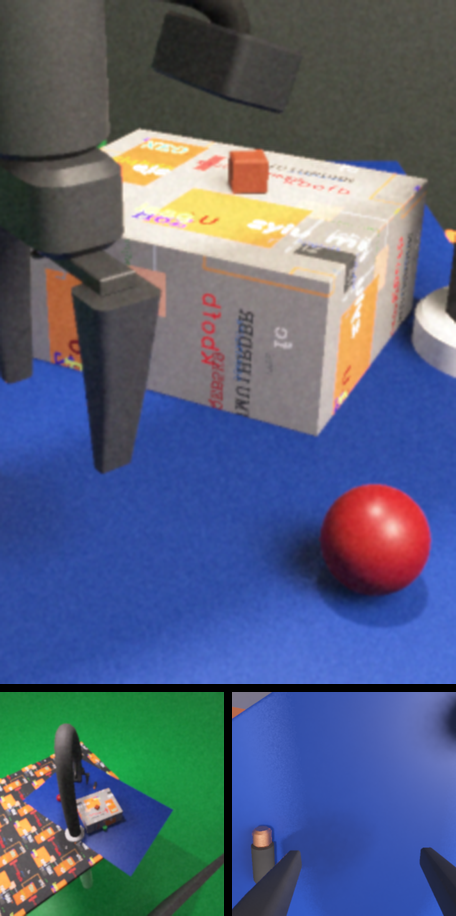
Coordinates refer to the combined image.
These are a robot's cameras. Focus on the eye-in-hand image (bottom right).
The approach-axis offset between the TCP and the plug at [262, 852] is 0.04 meters.
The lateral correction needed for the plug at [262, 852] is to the left.
